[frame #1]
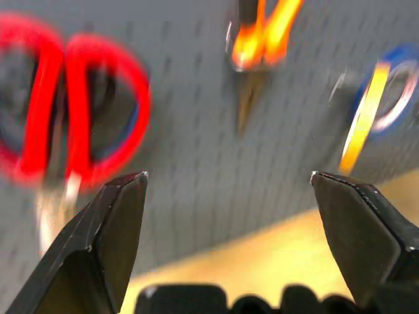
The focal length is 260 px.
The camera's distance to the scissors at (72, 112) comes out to one hundred thirty-seven millimetres.
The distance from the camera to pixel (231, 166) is two hundred sixty-six millimetres.
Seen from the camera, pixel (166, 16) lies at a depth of one hundred sixty-seven millimetres.
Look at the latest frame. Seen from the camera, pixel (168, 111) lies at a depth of two hundred one millimetres.
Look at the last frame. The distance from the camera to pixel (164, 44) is one hundred seventy-four millimetres.
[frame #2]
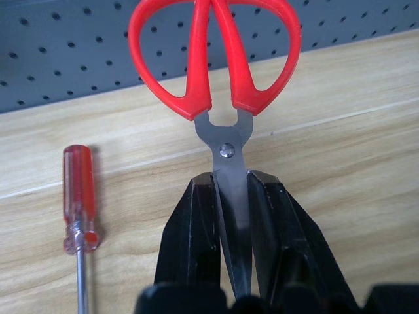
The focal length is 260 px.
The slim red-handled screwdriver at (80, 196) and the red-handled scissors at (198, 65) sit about one hundred thirty-four millimetres from each other.
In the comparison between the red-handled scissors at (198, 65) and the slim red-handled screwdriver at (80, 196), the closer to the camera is the red-handled scissors.
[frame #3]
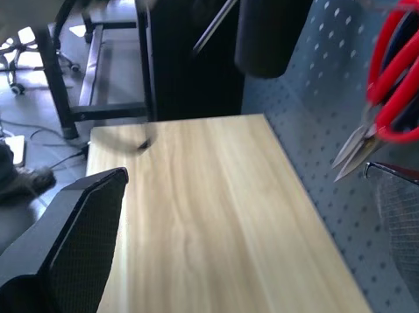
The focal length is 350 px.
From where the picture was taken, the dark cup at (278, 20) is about three hundred twenty-four millimetres away.
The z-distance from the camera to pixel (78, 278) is seventy-two millimetres.
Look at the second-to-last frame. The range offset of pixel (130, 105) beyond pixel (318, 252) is one hundred eighty-nine millimetres.
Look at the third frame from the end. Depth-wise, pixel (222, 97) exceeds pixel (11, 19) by seventy-seven millimetres.
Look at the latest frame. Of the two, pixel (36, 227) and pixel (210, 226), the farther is pixel (210, 226).
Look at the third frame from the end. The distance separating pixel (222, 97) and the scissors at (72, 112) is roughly one hundred seventeen millimetres.
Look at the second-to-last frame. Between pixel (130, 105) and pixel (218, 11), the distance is one hundred sixty-one millimetres.
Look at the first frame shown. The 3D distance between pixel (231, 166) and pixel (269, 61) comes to one hundred eight millimetres.
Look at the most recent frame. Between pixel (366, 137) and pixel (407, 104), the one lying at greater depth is pixel (366, 137).
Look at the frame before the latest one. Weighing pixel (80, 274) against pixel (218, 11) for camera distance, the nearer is pixel (218, 11).
